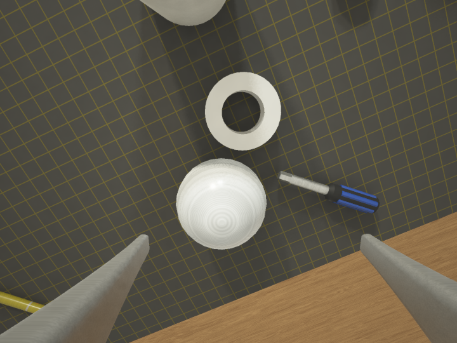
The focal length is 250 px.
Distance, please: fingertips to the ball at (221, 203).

58 mm

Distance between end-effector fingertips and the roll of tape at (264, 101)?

118 mm

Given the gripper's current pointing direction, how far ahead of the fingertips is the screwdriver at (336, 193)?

107 mm

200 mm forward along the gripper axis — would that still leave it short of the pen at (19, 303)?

nope

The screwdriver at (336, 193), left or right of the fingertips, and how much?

right 79 mm

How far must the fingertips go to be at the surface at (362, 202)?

152 mm

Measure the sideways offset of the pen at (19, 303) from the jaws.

left 207 mm

